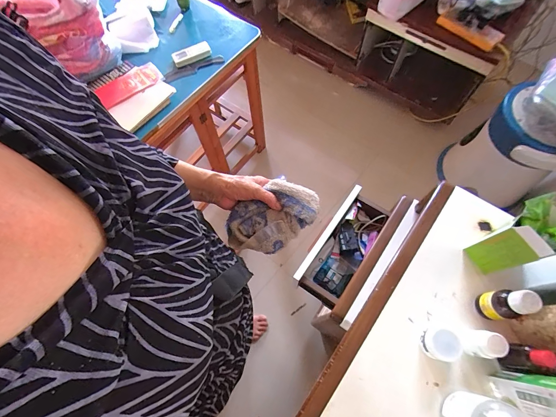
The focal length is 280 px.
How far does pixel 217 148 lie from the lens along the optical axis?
1162mm

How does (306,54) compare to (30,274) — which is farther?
(306,54)

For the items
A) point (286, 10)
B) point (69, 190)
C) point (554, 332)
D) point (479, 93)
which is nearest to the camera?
point (69, 190)

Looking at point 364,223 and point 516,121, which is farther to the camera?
point 516,121

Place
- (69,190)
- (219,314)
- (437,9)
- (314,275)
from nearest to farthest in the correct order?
(69,190) → (219,314) → (314,275) → (437,9)

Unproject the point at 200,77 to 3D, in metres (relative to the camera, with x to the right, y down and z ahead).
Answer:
(-0.246, -0.414, 0.908)

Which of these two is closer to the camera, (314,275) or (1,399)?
(1,399)

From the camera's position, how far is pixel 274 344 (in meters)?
1.205

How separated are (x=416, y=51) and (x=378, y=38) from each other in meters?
0.212

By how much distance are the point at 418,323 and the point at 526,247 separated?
0.209 meters

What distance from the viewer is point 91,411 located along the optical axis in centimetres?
15.3

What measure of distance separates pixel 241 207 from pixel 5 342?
0.388m

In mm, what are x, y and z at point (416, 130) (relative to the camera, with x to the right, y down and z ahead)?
(799, -448, 1684)

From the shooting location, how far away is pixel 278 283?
4.204ft

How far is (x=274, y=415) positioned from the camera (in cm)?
105.8

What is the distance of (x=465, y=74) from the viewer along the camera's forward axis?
1.325 meters

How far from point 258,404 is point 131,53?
1339mm

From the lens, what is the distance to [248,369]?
3.803ft

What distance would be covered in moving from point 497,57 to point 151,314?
1.477 m

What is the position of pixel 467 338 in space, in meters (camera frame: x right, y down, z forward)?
(0.311, 0.216, 0.470)

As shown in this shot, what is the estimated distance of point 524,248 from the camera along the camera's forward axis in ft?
1.476

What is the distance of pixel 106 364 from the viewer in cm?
16.5

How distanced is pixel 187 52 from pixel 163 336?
95.6 cm
